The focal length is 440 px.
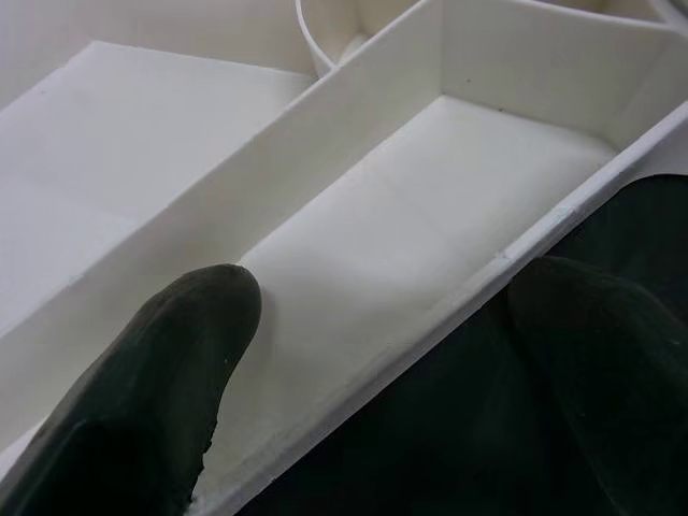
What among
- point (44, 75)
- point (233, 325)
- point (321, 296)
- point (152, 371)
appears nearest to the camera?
point (152, 371)

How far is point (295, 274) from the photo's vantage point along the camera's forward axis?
4.67 inches

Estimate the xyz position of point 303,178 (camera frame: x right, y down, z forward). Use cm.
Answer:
(-1.2, -2.1, 12.0)

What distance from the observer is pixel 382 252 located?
0.117m

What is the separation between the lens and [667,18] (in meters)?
0.091

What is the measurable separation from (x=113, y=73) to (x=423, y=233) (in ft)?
0.584

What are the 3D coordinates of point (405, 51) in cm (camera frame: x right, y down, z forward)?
(1.6, -5.6, 12.0)

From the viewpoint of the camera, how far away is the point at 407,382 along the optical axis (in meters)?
0.100

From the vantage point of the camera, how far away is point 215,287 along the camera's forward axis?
0.081m

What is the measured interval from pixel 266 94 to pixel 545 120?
0.339 ft

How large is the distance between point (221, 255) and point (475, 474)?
0.080m

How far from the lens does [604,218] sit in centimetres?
10.5

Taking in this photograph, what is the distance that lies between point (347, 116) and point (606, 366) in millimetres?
83

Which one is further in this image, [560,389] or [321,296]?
[321,296]

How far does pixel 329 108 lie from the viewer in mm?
112

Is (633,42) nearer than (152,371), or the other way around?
(152,371)

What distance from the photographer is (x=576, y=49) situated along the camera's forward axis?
0.102 meters

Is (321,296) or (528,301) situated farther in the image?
(321,296)

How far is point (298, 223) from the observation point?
0.409 ft

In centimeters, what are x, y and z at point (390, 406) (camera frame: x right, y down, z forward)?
(1.0, 3.3, 9.7)

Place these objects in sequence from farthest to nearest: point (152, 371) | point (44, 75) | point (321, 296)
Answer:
point (44, 75) → point (321, 296) → point (152, 371)

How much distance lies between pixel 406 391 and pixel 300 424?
30mm

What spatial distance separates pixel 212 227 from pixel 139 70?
136mm
